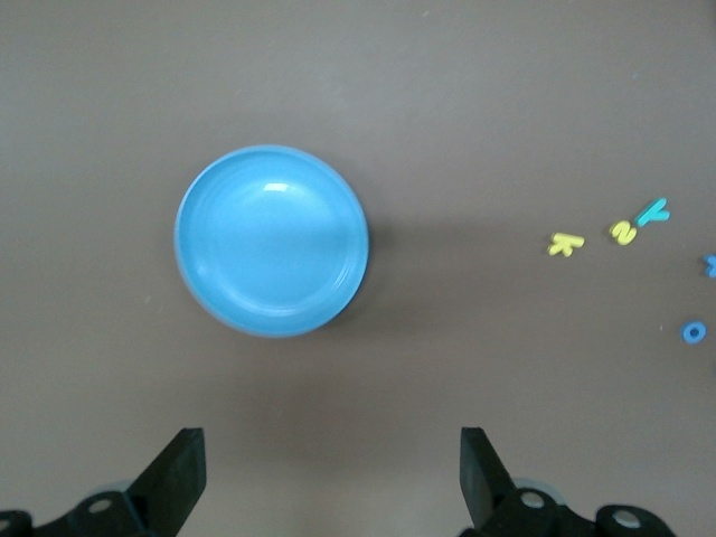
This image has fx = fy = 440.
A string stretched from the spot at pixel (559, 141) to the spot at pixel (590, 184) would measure 5.6 centimetres.
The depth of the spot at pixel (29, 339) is 49.7 centimetres.
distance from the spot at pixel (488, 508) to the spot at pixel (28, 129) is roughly 53.4 centimetres
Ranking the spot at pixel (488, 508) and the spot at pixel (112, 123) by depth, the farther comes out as the spot at pixel (112, 123).
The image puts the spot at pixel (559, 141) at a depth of 43.8 centimetres.
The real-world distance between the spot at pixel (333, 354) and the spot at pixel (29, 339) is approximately 35.3 centimetres.
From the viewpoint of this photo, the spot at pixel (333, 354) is 50.1 centimetres away.
